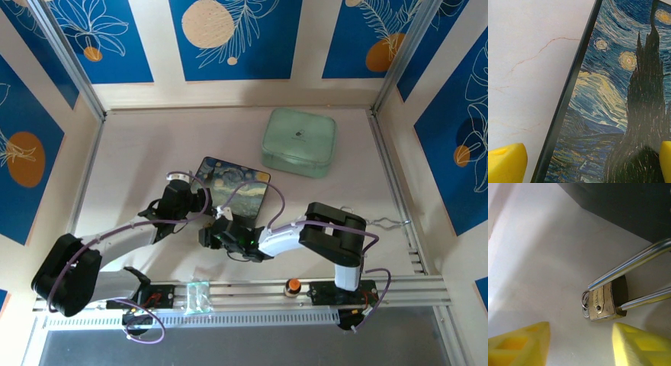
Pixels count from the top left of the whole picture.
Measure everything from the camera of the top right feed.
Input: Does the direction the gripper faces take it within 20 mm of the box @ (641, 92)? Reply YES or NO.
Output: NO
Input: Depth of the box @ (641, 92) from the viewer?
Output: approx. 110 mm
